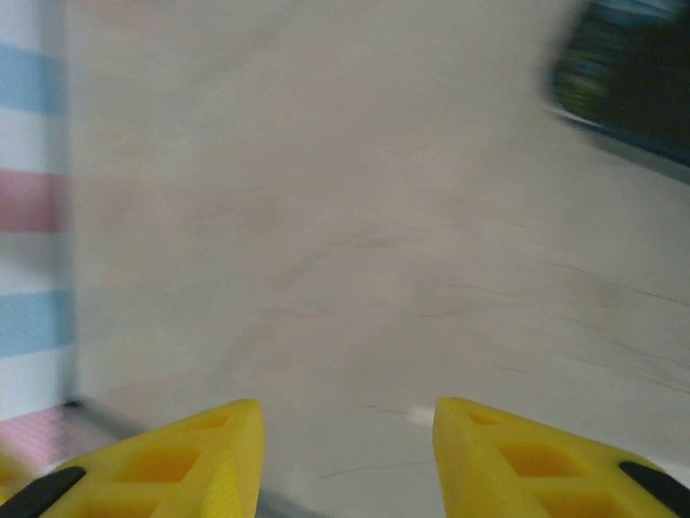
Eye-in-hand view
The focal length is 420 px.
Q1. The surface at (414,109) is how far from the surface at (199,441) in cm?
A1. 22.3

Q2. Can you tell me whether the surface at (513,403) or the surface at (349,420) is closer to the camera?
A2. surface at (513,403)

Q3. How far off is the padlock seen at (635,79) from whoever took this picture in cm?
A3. 17.6

